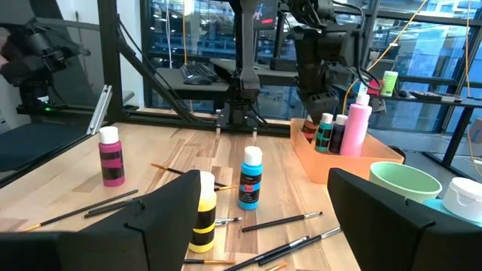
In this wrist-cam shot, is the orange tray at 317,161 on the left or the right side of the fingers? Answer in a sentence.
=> The side of the gripper that the orange tray is on is the right.
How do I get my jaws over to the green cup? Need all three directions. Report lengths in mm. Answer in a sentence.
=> In the tool frame, the green cup is offset from the fingertips by 207 mm right, 124 mm down and 213 mm forward.
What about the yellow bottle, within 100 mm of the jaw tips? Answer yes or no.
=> no
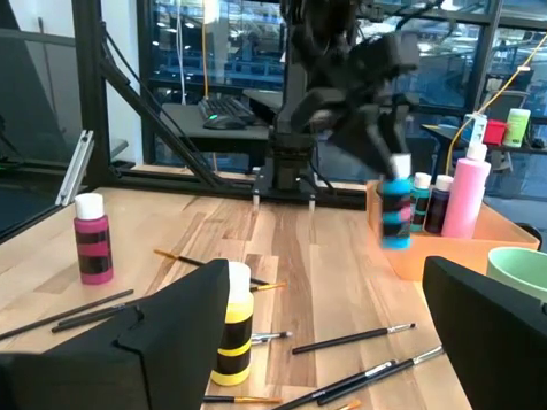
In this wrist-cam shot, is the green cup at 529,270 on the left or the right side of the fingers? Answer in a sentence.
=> The side of the gripper that the green cup at 529,270 is on is the right.
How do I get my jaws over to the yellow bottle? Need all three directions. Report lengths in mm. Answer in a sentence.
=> In the tool frame, the yellow bottle is offset from the fingertips by 65 mm left, 174 mm down and 136 mm forward.
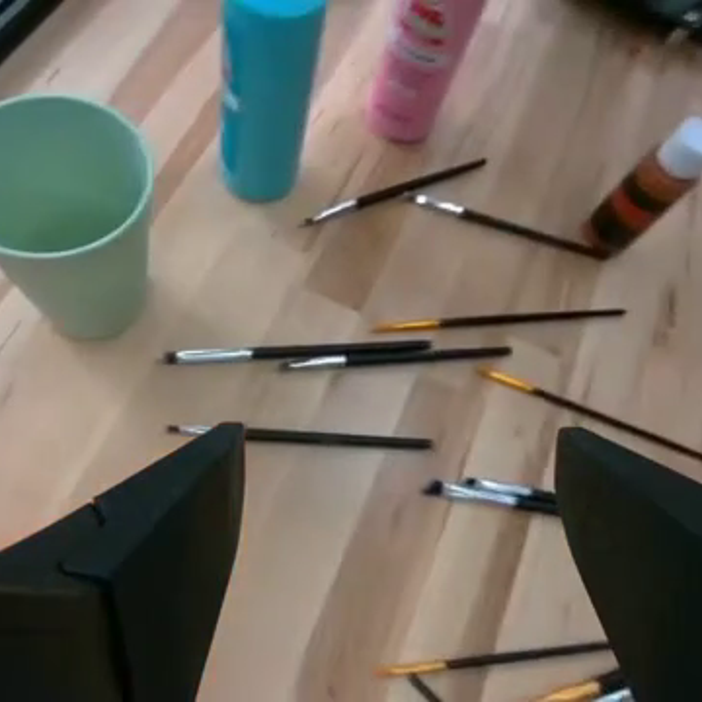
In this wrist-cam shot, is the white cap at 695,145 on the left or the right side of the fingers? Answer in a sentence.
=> The side of the gripper that the white cap at 695,145 is on is the right.
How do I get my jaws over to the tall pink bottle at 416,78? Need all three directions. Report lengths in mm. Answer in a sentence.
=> In the tool frame, the tall pink bottle at 416,78 is offset from the fingertips by 32 mm right, 83 mm up and 320 mm forward.
